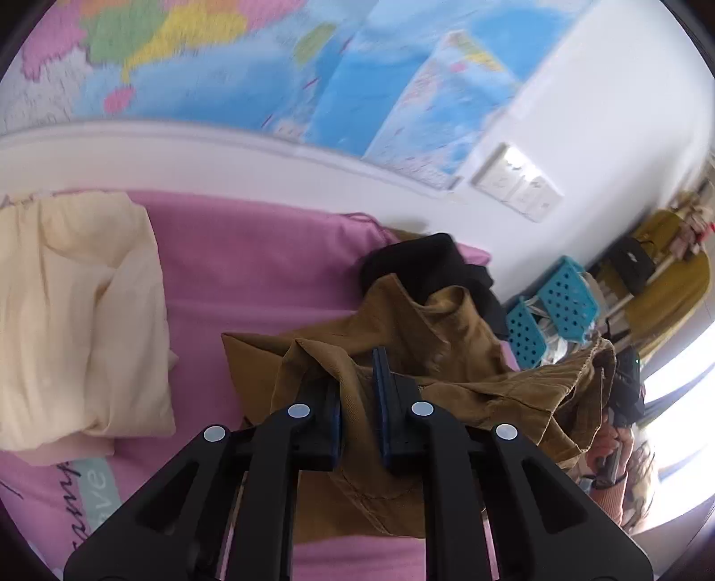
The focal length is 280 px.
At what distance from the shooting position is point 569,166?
0.37 m

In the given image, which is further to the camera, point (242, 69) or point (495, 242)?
point (495, 242)

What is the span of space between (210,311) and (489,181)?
42.5 cm

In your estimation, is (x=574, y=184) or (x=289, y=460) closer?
(x=289, y=460)

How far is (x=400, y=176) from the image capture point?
33.5cm

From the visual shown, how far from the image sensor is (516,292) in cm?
80.2

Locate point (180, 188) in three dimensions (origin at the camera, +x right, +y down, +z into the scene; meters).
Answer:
(-0.202, -0.116, 0.250)

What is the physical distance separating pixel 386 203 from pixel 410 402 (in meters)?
0.33

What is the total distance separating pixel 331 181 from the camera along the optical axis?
0.32m

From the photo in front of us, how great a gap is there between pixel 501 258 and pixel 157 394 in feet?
2.21

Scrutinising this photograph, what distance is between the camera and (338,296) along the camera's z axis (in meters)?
0.40

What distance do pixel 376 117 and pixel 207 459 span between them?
1.023 ft

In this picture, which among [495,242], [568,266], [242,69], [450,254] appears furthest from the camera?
[568,266]

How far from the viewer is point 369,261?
1.345ft

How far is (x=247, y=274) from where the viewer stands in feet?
1.11

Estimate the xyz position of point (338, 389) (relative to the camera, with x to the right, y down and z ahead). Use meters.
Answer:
(-0.007, 0.033, 0.089)

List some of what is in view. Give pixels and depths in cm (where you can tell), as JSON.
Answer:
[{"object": "pink bed sheet", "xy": [250, 268], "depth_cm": 33.9}, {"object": "black garment", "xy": [429, 263], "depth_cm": 40.0}, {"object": "cream pillow", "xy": [76, 313]}, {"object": "brown corduroy garment", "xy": [429, 340]}]

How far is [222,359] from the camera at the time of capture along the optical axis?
242mm
